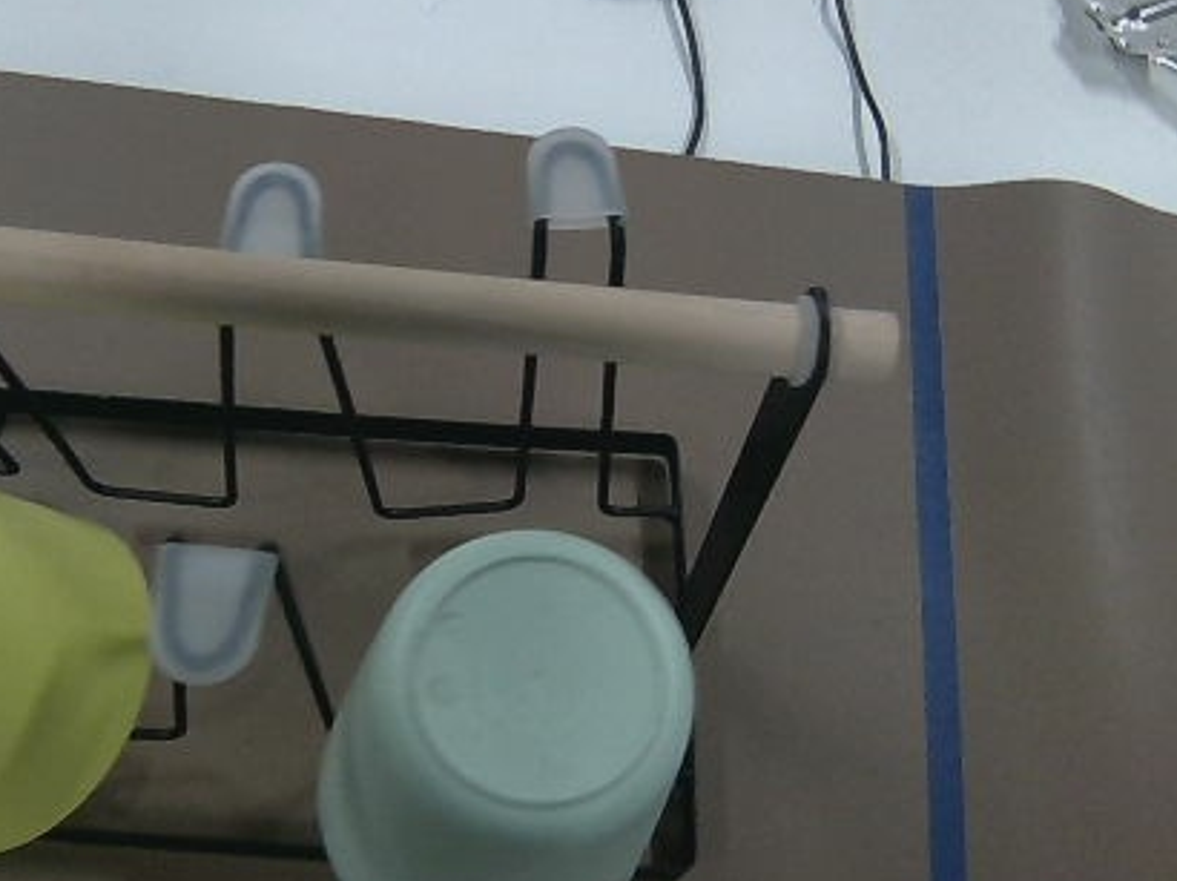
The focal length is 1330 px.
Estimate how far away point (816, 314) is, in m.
0.241
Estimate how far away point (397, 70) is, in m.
0.641
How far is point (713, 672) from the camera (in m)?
0.395
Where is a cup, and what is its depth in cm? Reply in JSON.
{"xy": [509, 736], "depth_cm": 22.2}
